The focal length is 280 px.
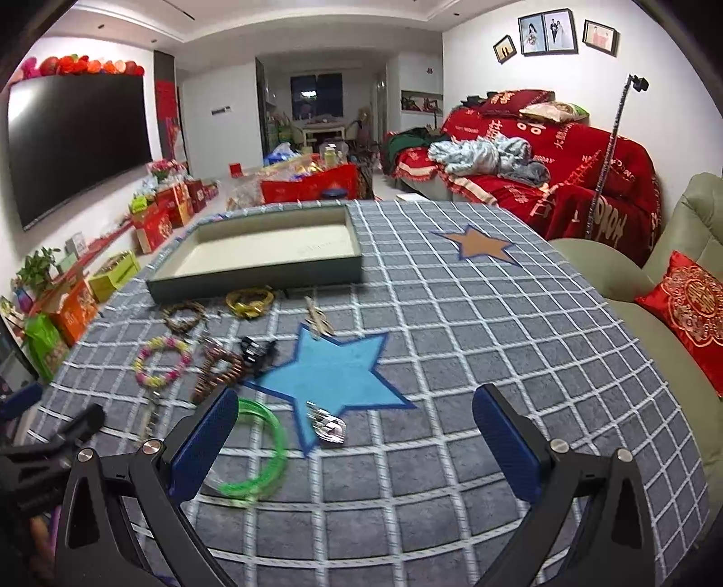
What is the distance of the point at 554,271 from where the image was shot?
0.355 meters

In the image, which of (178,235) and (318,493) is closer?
(318,493)

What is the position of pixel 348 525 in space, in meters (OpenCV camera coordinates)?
(-0.003, 0.129, 0.129)

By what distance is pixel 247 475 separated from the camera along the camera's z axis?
0.154 meters

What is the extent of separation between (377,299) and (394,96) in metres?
5.250

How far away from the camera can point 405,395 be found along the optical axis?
207 millimetres

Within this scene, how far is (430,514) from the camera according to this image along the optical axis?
131mm

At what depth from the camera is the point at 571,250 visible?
53.3 cm

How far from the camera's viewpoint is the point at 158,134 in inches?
88.50

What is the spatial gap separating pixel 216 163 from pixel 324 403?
5.165 meters

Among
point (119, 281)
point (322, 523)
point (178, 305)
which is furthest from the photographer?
point (119, 281)

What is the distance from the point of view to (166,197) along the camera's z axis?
2047 millimetres

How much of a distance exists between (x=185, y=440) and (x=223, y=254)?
39.9 cm

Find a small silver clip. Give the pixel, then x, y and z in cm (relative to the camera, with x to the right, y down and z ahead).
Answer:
(327, 429), at (-1.8, 8.4, 18.1)

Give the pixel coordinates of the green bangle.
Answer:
(257, 452)

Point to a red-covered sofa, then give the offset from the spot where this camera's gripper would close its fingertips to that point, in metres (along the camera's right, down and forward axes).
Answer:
[565, 167], offset (1.254, -0.874, 0.999)

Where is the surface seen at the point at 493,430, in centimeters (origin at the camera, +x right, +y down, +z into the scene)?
(5.1, 4.4, 8.5)

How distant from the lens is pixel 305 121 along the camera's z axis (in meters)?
4.788

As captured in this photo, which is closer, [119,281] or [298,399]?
[298,399]

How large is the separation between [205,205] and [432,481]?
11.210 feet

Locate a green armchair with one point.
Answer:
(614,269)
